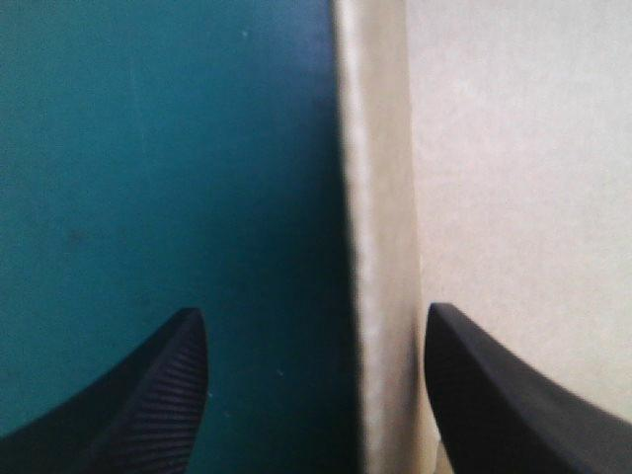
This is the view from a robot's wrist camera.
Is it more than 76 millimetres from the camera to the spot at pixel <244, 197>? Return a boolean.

True

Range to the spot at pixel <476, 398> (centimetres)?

About 8.8 centimetres.

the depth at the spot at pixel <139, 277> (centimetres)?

About 18.2 centimetres.

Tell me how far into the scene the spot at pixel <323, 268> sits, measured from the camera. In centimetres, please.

About 17.3 centimetres.

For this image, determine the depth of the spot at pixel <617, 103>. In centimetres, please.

About 15.1 centimetres.

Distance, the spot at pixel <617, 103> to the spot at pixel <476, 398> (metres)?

About 0.111 metres.

